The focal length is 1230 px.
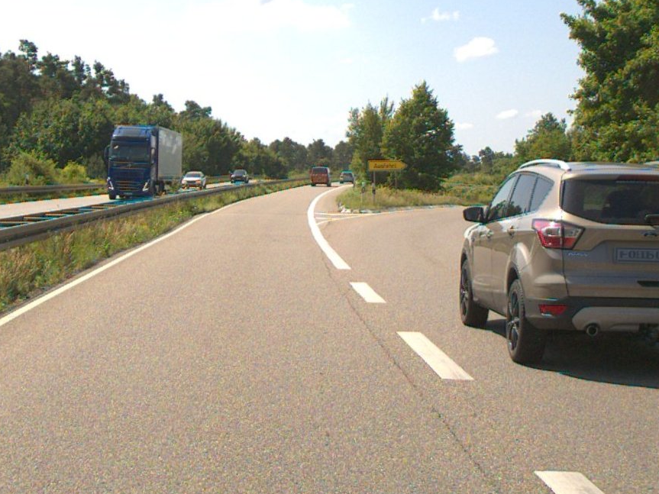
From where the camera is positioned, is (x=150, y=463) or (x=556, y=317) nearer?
(x=150, y=463)

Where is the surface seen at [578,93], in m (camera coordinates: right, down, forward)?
(6.79, -4.01, 34.03)

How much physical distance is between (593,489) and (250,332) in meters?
6.37

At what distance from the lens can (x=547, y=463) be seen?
6971 mm

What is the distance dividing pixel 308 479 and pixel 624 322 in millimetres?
3713

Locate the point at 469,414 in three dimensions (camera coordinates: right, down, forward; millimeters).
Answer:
(921, 1054, 8336)

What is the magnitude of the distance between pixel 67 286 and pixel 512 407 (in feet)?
32.1

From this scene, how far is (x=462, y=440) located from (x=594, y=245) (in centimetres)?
245

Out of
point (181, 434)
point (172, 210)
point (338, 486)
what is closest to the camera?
point (338, 486)

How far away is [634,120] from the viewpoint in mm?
27340

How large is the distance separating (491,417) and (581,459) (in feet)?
4.35

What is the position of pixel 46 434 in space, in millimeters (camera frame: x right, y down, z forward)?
(-1690, 1071, 7349)

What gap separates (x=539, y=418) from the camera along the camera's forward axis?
8328 millimetres

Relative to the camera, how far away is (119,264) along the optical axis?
21.0 m

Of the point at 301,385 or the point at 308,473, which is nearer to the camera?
the point at 308,473

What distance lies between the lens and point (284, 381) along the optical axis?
944 cm

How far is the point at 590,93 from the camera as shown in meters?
33.9

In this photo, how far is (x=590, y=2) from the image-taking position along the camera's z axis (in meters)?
33.8

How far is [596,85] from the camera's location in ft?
110

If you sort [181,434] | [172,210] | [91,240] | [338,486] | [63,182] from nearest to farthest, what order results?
[338,486], [181,434], [91,240], [172,210], [63,182]

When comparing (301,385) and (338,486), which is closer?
(338,486)

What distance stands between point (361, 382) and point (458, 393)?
78 centimetres

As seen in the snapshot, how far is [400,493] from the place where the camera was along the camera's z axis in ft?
20.3
